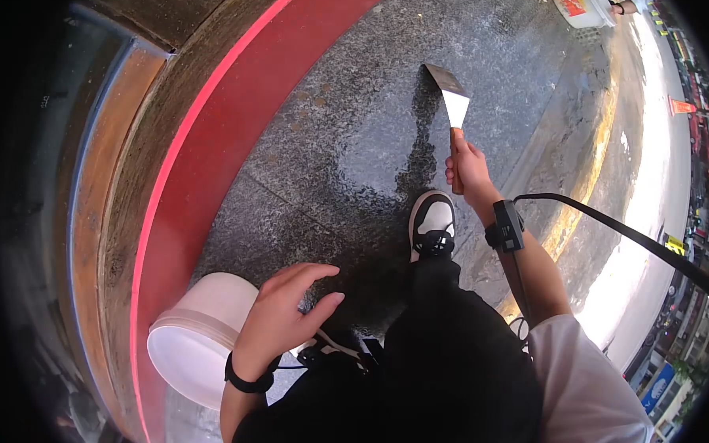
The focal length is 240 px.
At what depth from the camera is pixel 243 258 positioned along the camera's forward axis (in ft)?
1.570

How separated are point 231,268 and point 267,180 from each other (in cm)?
21.1

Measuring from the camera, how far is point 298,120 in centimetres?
42.6

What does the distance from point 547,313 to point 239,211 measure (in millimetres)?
547

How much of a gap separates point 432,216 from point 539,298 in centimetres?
26.0

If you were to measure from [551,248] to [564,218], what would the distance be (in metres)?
0.137

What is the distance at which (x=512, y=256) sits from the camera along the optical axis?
10.65 inches

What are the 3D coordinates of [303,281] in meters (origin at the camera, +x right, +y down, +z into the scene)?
(-0.053, 0.061, 0.240)

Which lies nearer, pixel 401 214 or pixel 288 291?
pixel 288 291

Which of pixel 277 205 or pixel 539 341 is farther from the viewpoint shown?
pixel 277 205

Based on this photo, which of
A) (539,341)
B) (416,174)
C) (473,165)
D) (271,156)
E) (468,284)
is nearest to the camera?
(539,341)

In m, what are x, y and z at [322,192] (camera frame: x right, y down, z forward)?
(-0.062, -0.056, 0.469)

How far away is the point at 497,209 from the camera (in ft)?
0.924

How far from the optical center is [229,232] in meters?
0.459

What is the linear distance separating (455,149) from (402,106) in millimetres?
145

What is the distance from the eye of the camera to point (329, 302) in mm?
252

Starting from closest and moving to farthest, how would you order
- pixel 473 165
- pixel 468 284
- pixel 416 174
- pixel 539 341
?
pixel 539 341 → pixel 473 165 → pixel 416 174 → pixel 468 284

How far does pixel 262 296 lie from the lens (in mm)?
234

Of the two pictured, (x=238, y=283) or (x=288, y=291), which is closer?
(x=288, y=291)

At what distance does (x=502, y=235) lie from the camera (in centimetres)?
28.0

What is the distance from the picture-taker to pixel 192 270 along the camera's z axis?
467 mm

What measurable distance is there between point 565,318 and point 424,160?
0.394 metres

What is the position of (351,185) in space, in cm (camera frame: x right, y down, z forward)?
(-0.7, -7.1, 47.3)
